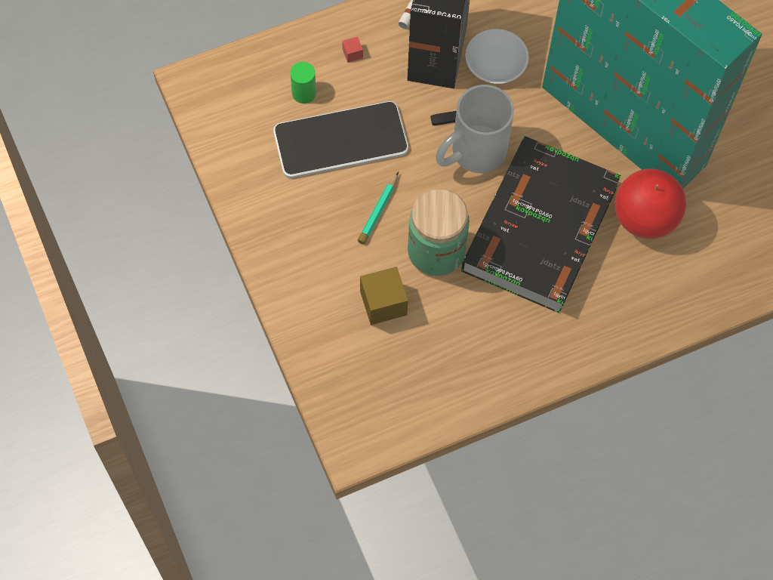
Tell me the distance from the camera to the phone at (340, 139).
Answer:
1.95 meters
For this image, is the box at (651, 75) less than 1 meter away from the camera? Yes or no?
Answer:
no
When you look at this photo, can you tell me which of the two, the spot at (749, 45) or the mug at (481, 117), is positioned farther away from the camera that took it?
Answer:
the mug at (481, 117)
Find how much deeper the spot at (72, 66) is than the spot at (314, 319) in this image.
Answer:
1.22 meters
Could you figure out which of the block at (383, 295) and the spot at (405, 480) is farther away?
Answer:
the spot at (405, 480)
